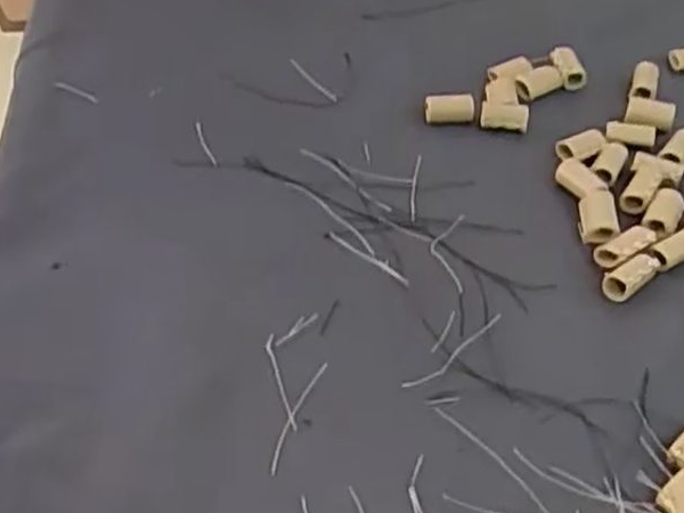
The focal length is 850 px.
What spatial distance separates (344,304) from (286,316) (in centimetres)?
2.0

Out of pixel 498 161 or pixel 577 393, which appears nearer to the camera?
pixel 577 393

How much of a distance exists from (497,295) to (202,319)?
101mm

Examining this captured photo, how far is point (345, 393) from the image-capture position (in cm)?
26.0

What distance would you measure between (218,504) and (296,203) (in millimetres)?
134

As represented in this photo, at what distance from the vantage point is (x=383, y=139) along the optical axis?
0.36 metres

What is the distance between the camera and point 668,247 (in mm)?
300

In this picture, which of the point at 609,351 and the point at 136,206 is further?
the point at 136,206

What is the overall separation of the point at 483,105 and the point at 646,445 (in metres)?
0.17

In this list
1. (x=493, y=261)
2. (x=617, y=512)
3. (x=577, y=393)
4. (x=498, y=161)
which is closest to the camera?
(x=617, y=512)

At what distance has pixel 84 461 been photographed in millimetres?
243

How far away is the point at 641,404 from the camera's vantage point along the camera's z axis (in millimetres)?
254

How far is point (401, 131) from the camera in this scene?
368mm

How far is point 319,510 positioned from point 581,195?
16.4cm

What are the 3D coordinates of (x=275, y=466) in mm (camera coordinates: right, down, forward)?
(-19, 60, 240)

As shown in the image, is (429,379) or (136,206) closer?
(429,379)

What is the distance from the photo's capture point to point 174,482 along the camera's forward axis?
0.24 meters

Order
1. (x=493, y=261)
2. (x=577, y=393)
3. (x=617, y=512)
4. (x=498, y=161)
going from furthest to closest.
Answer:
(x=498, y=161)
(x=493, y=261)
(x=577, y=393)
(x=617, y=512)

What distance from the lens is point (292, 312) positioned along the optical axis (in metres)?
0.28

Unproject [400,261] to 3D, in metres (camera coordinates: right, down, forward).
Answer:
(0.021, 0.002, 0.303)

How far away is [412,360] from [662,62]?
228 millimetres

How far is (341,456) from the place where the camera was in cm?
24.4

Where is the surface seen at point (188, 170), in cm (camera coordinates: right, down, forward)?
(-6.2, -3.5, 34.9)
